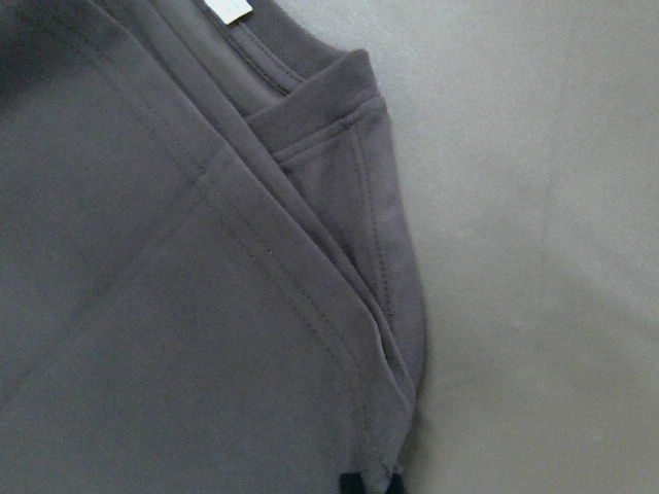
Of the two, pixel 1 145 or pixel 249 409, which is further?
pixel 1 145

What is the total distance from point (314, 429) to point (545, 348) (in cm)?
8.1

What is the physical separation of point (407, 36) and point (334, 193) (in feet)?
0.205

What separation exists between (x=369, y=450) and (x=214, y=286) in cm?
7.8

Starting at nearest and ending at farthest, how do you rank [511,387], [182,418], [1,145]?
[511,387] → [182,418] → [1,145]

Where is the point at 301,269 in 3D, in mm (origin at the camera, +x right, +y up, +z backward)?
(-11, -8, -169)

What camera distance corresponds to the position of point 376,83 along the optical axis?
170 millimetres

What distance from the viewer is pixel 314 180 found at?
0.171 meters

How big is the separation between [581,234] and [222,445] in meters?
0.142

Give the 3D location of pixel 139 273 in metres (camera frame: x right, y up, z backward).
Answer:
(-0.072, -0.010, -0.179)

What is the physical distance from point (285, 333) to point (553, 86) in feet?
0.410

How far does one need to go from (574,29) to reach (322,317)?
0.428 feet

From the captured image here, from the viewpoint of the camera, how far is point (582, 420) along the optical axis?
14.9cm

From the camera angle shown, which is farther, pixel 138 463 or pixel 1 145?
pixel 1 145

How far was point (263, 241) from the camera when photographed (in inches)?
6.78

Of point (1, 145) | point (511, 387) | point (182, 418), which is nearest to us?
point (511, 387)

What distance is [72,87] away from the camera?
0.191m

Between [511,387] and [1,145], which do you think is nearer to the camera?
[511,387]

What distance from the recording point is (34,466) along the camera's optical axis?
18.0 centimetres

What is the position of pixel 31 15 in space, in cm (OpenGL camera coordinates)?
(-12.2, 9.4, -19.3)

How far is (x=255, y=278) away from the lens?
17.2cm

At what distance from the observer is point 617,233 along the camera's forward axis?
153mm

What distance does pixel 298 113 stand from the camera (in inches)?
6.84
